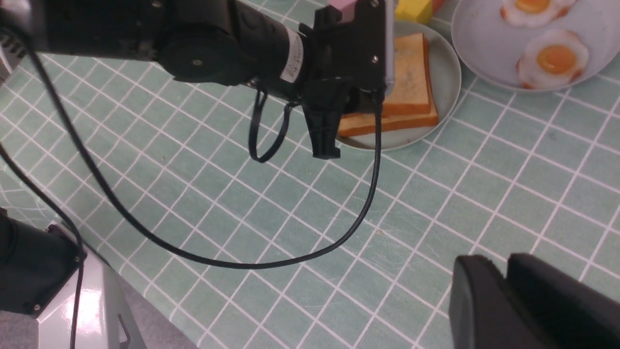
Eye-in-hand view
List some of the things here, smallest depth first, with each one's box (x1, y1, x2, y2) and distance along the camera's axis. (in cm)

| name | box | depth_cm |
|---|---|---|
| bread slice | [384, 33, 431, 115] | 49.5 |
| fried egg | [516, 29, 589, 89] | 50.7 |
| gray plate | [337, 21, 462, 150] | 54.1 |
| gray plate | [451, 0, 620, 92] | 54.1 |

